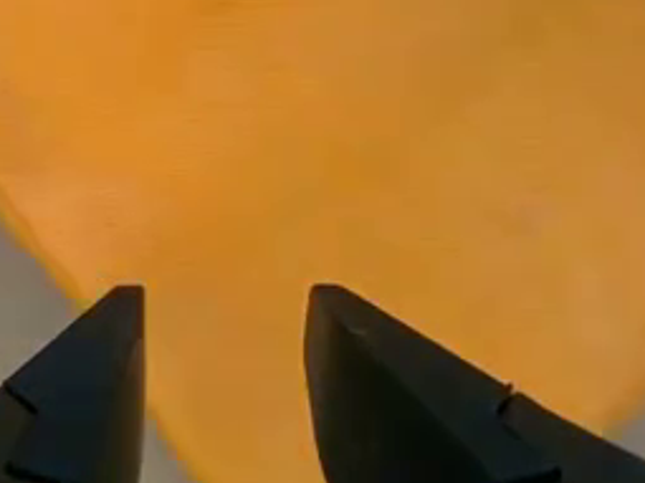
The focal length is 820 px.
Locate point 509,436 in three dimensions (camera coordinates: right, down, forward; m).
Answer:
(0.015, 0.016, 0.073)

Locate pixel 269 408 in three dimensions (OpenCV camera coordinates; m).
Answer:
(-0.015, 0.044, 0.222)

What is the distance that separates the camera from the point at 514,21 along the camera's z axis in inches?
9.48

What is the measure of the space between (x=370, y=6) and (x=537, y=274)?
86 millimetres

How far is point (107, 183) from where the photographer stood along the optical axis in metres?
0.22

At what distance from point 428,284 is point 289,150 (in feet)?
0.17

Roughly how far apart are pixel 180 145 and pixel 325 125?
4.0 centimetres

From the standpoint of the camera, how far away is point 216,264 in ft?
0.73

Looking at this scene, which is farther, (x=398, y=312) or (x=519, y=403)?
(x=398, y=312)

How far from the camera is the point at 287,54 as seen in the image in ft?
0.76

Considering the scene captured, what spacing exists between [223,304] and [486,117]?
88mm

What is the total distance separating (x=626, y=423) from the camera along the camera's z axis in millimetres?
236

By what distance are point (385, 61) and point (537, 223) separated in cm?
6.0

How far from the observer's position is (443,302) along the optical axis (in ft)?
0.76

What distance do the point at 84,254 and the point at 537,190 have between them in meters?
0.12

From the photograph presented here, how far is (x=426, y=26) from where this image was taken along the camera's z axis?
237 mm

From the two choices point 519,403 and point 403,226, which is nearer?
point 519,403

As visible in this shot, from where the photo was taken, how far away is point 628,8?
0.25 meters

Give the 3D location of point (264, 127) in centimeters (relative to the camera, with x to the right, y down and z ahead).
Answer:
(-1.6, -3.2, 22.8)

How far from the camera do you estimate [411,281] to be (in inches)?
9.05
